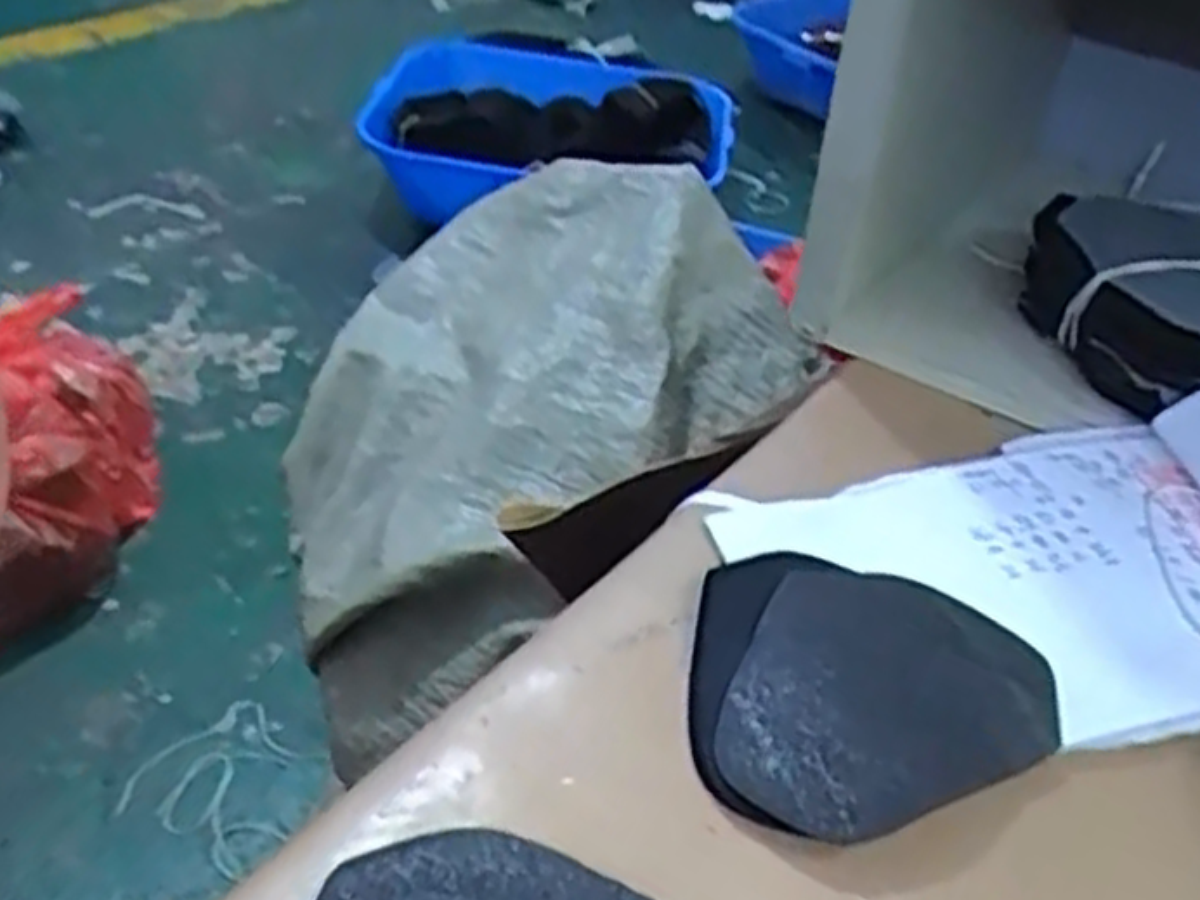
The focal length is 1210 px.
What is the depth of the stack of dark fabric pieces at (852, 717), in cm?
38.5
